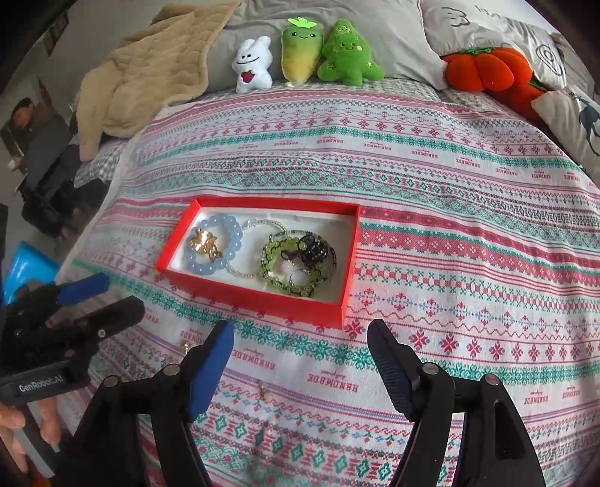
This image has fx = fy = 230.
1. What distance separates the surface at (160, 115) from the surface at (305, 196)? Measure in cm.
57.6 cm
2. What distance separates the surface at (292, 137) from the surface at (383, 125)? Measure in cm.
14.8 cm
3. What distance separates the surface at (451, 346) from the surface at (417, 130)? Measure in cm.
31.1 cm
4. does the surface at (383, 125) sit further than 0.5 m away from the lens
no
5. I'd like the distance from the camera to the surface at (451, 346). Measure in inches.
6.1 in
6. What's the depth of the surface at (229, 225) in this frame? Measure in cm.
21.8 cm
